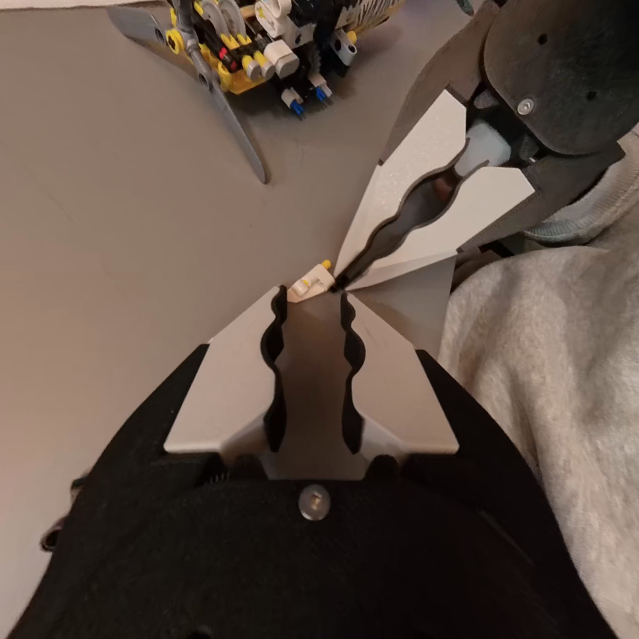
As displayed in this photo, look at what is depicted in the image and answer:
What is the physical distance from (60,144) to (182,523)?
17.1cm

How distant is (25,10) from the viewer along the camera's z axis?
0.13 metres

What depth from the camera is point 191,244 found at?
0.457 ft

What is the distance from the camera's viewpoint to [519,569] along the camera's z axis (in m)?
0.04

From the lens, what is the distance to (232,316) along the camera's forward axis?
13.9cm

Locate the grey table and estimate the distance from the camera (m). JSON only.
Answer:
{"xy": [121, 207], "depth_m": 0.130}

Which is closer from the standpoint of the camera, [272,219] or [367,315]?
[367,315]

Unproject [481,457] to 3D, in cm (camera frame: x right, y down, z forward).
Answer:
(3.7, 3.2, 6.2)

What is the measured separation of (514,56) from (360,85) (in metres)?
0.15

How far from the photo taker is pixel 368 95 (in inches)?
8.97

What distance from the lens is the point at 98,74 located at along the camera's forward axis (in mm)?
140

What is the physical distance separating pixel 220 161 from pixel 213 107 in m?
0.04

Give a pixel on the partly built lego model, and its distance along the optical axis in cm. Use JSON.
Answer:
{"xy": [263, 45], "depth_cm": 13.8}

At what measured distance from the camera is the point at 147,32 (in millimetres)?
135

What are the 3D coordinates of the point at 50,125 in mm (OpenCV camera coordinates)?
(-125, -90, 125)

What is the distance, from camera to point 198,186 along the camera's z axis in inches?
5.82

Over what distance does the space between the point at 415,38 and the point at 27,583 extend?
0.47 meters

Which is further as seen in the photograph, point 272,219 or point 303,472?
point 272,219

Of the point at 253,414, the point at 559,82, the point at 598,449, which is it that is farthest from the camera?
the point at 598,449

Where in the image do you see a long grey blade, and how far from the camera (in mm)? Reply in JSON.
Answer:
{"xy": [235, 121], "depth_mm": 142}
